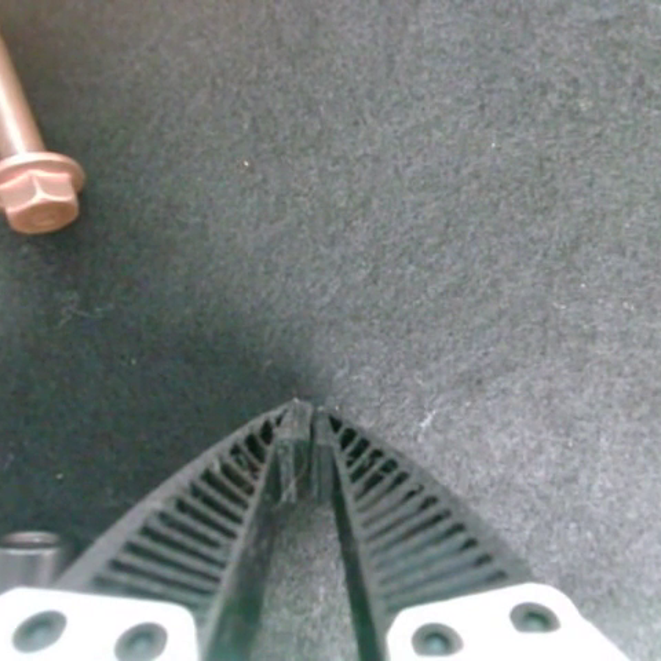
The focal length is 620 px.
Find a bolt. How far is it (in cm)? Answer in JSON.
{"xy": [13, 131], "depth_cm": 13.4}
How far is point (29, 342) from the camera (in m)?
0.14
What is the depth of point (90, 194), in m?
0.14
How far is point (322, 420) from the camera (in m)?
0.12
